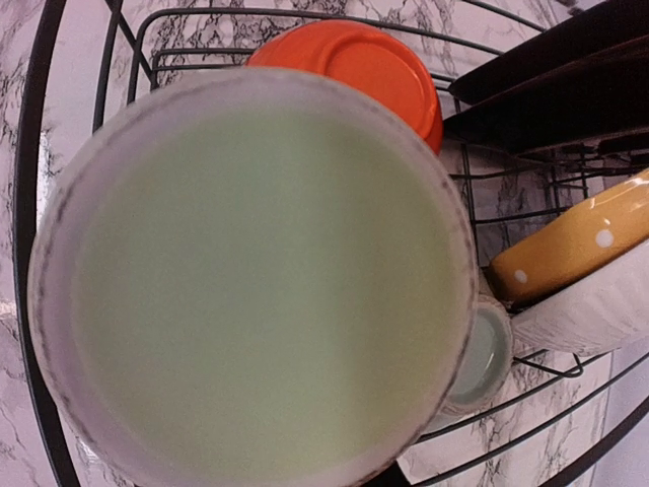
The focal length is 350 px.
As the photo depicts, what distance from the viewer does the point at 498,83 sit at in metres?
0.158

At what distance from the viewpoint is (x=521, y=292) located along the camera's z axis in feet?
0.467

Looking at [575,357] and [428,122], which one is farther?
[575,357]

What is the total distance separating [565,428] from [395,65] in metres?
0.369

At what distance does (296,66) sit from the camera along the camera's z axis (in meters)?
0.126

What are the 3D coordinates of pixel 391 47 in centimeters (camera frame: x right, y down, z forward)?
(3.3, -8.5, 13.6)

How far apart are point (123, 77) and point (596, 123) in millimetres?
248

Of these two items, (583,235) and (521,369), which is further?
(521,369)

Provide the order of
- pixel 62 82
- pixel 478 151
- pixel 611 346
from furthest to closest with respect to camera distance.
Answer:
pixel 478 151
pixel 62 82
pixel 611 346

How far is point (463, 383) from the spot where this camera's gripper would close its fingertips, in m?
0.073

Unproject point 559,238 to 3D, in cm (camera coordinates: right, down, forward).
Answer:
(9.6, -0.1, 11.5)

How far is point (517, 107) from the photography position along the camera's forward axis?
14.2 cm

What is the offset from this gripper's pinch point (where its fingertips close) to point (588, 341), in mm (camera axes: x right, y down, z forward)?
(124, -5, 30)

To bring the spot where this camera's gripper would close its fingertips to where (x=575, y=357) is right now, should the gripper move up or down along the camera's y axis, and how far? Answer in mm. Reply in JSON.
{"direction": "down", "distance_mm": 60}

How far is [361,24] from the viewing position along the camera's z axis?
13.5 centimetres

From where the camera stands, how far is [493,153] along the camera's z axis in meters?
0.236

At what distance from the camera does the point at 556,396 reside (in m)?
0.253

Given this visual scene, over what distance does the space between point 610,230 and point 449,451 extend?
0.205 meters

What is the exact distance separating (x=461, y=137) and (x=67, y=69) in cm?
25.0

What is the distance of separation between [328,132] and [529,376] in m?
0.282

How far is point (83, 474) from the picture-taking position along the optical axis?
0.152 metres

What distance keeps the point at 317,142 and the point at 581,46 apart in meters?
0.123

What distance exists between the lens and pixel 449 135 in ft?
0.664

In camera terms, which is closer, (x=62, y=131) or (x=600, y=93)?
(x=600, y=93)

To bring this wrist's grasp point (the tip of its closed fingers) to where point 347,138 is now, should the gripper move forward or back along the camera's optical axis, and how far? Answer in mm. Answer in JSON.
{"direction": "back", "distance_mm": 21}

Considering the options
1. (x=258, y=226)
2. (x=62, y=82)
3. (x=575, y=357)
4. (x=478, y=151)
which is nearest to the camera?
(x=258, y=226)

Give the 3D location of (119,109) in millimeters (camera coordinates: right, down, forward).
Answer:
(-114, -76, 170)
